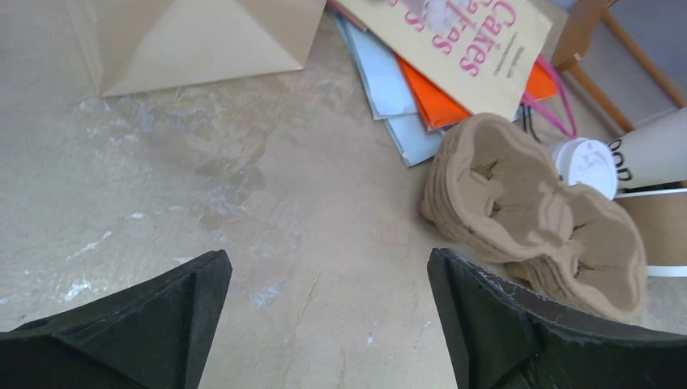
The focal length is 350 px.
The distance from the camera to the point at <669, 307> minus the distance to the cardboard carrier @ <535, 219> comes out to 16.3 centimeters.
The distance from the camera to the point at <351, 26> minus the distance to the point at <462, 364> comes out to 19.9 centimeters.
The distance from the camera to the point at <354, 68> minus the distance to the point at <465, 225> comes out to 7.3 centimeters.
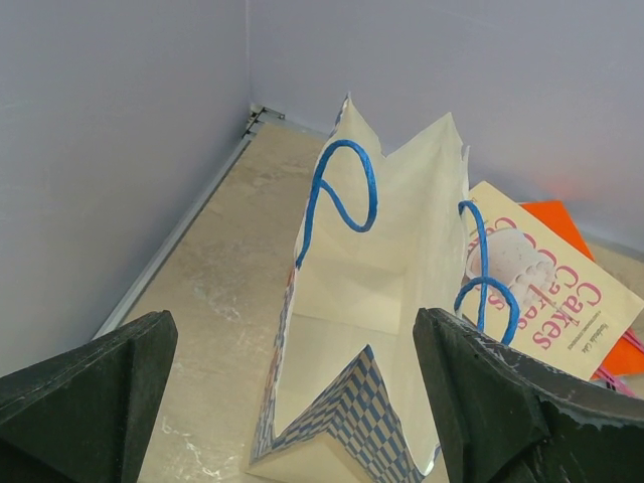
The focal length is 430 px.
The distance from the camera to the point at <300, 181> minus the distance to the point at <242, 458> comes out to 20.7 centimeters.
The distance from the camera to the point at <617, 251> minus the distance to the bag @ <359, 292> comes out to 8.9 centimeters.
